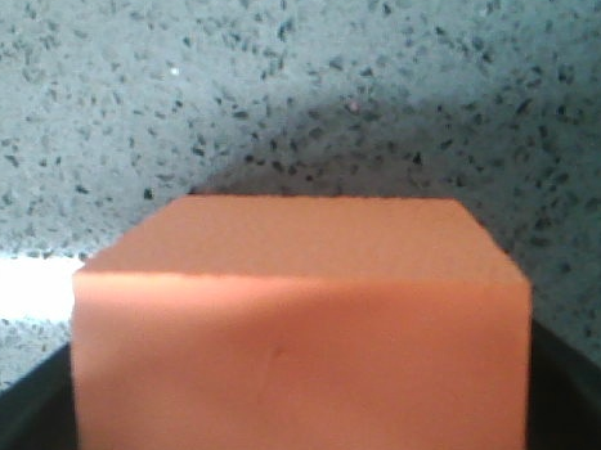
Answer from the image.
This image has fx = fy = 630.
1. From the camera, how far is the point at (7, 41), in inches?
~5.4in
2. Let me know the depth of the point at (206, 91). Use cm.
~13.6cm
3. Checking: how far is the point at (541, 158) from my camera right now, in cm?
~13.4cm
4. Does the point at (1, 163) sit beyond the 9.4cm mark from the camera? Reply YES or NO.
YES
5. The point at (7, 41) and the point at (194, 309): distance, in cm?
~8.9cm
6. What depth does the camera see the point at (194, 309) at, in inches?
~3.3in
